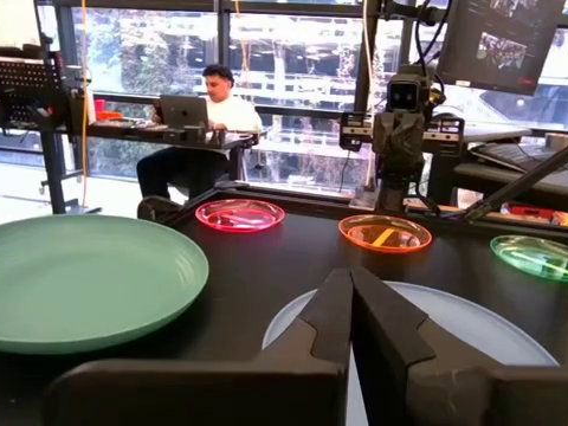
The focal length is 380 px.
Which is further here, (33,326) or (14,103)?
(14,103)

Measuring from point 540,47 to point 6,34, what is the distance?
144.96 inches

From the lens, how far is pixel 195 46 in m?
3.225

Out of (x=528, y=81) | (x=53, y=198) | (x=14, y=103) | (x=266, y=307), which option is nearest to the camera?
(x=266, y=307)

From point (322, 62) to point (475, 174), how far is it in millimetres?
2457

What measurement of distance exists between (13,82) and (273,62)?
5.894 ft

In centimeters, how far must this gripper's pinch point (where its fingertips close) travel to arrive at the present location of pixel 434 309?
33.3

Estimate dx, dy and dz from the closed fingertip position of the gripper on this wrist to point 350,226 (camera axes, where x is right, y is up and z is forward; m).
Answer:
(0.102, -0.004, 0.571)

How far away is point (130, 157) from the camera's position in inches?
138.77

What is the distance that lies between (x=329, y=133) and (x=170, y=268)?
2.906 m

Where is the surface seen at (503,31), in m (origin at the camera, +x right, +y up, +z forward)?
(0.598, 0.495, 0.999)

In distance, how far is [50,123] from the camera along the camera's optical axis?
2210 mm

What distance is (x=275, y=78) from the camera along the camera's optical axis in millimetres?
3217

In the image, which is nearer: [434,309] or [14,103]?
[434,309]

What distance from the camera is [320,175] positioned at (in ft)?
11.010

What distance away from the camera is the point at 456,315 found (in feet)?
1.270

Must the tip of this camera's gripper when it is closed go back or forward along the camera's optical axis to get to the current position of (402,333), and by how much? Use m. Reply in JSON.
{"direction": "back", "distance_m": 0.042}

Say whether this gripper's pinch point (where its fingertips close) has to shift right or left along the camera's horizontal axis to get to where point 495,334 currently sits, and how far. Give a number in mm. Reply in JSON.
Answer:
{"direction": "right", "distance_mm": 187}

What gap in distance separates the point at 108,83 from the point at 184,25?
33.16 inches

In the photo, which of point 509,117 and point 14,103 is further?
point 509,117

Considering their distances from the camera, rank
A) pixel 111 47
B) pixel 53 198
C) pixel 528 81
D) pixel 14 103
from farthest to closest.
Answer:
pixel 111 47 > pixel 53 198 > pixel 14 103 > pixel 528 81

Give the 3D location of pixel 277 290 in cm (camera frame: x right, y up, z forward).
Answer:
(-0.7, -9.6, 47.6)

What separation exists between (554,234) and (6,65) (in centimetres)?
256.3

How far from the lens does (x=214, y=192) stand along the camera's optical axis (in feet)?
2.725

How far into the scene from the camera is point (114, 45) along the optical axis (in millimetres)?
3313

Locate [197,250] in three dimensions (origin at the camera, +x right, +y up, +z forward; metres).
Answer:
(-0.105, -0.046, 0.476)

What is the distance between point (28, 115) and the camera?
221.3cm
